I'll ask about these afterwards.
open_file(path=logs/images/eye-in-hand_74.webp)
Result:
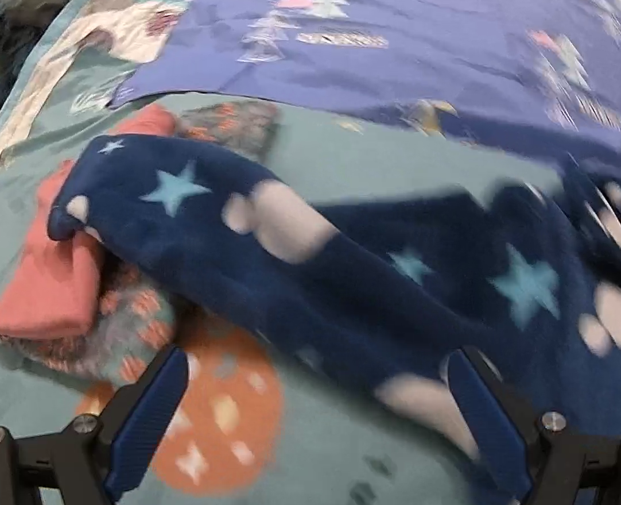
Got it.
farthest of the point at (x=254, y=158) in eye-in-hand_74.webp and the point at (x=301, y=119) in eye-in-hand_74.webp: The point at (x=301, y=119) in eye-in-hand_74.webp
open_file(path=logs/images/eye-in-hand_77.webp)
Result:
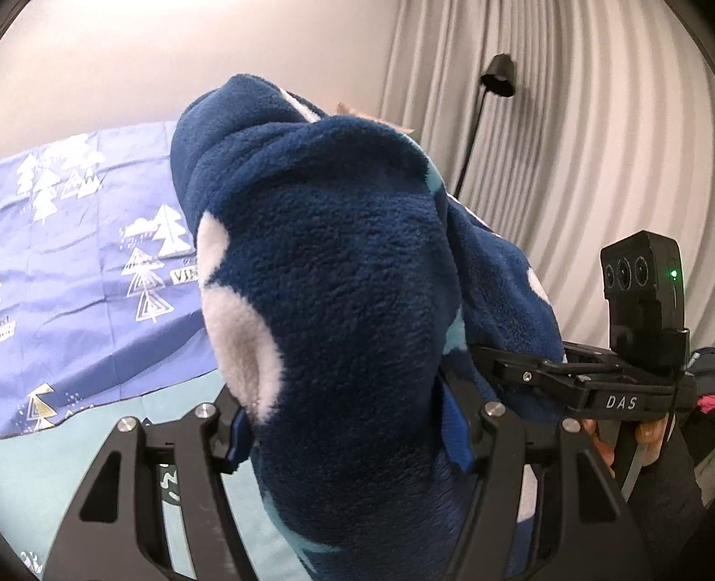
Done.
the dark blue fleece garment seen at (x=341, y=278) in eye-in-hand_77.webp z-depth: 7 cm
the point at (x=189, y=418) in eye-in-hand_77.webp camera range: 7 cm
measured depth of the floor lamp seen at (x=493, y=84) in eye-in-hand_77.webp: 69 cm
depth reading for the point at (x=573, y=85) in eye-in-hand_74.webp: 55 cm
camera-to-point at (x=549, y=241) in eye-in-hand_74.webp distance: 21 cm
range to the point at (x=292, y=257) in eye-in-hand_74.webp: 20 cm
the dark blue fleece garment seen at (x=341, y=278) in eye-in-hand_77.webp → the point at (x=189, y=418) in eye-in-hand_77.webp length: 6 cm
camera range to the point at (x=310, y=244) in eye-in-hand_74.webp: 20 cm
